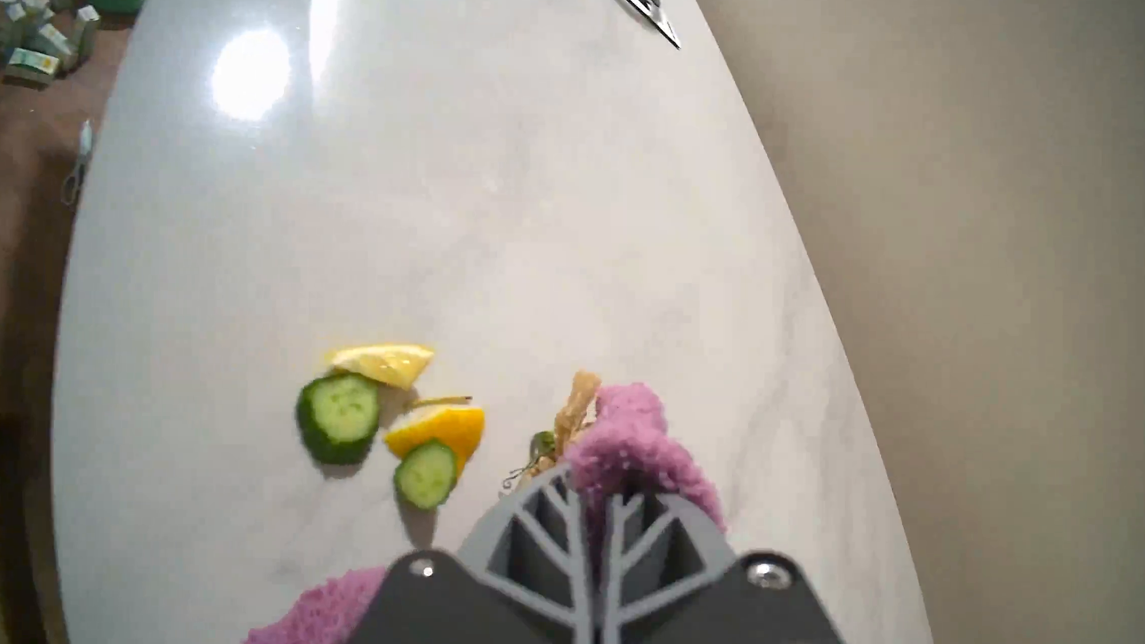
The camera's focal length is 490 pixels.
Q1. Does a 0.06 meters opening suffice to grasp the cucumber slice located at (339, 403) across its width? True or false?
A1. true

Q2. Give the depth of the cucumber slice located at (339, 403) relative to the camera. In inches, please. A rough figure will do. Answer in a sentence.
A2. The distance between the lens and the cucumber slice located at (339, 403) is 6 inches.

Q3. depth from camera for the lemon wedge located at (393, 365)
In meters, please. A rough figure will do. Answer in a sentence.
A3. Measured from the camera, the lemon wedge located at (393, 365) is 0.16 meters away.

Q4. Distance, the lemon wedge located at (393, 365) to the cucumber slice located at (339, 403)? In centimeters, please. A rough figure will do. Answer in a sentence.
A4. The cucumber slice located at (339, 403) lies at a distance from the lemon wedge located at (393, 365) of about 2 centimeters.

